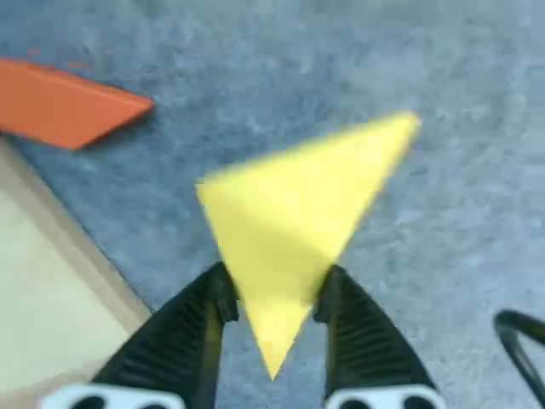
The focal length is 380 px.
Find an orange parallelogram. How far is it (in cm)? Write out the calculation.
Location: (54, 106)
Endpoints: (58, 145), (78, 76)
Apparent size = √((78 - 58)² + (145 - 76)²) = 72 px
Real size ≈ 2.6 cm
Depth = focal length × real size / apparent size = 380 × 2.6 / 72 = 13.7 cm
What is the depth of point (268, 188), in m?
0.138
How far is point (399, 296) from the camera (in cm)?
17.7
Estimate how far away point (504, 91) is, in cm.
13.5
